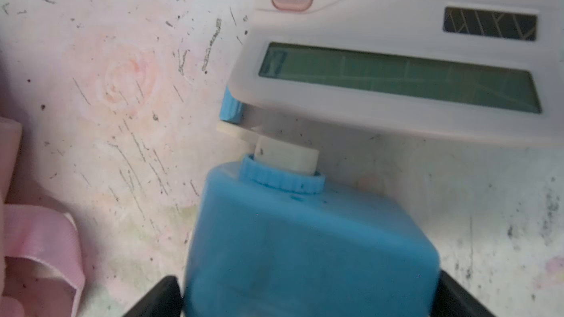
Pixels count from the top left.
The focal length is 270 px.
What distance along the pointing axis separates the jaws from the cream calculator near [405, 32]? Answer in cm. 4.9
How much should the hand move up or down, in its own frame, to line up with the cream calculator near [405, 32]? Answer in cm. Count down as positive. -7.2
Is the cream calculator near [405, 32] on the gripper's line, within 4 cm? no
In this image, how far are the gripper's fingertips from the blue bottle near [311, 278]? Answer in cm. 2.1
